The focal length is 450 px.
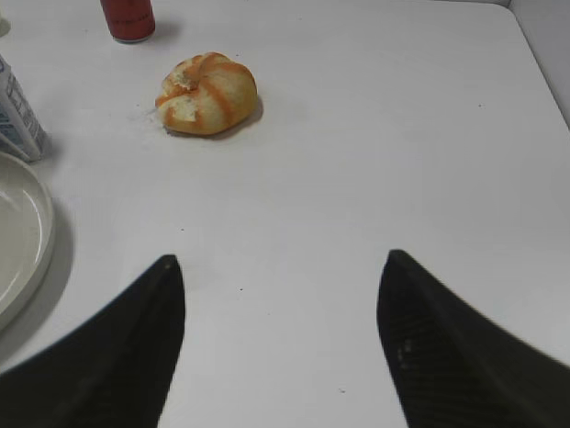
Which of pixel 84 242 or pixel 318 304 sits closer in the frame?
pixel 318 304

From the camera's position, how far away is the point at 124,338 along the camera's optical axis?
0.257 feet

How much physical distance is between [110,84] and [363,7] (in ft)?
1.075

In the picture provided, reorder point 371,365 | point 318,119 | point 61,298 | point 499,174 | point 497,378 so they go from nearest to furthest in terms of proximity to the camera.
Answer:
point 497,378, point 371,365, point 61,298, point 499,174, point 318,119

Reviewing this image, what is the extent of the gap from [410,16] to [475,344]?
1.853ft

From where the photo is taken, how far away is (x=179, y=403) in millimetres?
307

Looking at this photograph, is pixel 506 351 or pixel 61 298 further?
pixel 61 298

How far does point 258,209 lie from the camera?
391 millimetres

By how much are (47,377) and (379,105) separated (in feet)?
1.438

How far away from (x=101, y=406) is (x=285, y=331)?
0.273 m

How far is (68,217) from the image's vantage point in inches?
15.77

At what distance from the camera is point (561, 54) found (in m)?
0.459

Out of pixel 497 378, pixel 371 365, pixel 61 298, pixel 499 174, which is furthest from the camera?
pixel 499 174

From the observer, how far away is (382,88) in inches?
18.74

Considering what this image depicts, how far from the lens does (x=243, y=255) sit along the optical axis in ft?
1.200

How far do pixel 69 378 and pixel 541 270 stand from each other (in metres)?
0.354

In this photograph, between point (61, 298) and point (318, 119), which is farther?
point (318, 119)

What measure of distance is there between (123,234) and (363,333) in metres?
0.213

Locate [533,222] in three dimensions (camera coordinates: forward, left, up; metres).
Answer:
(0.366, -0.201, -0.007)

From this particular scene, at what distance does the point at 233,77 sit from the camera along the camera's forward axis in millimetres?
426

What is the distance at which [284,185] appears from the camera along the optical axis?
0.405 metres

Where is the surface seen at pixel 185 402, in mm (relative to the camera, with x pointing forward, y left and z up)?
(307, 66, -125)

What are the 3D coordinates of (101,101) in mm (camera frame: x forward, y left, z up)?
(487, 198, 122)
